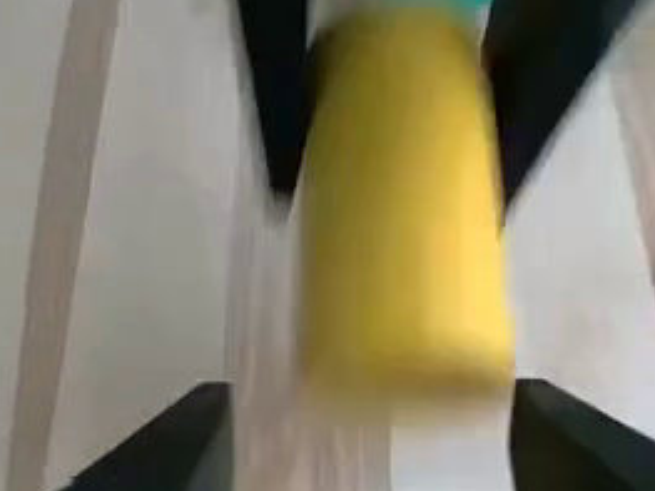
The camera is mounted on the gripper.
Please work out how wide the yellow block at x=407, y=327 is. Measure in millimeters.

approx. 29 millimeters

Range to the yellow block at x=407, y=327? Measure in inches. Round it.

approx. 4 inches

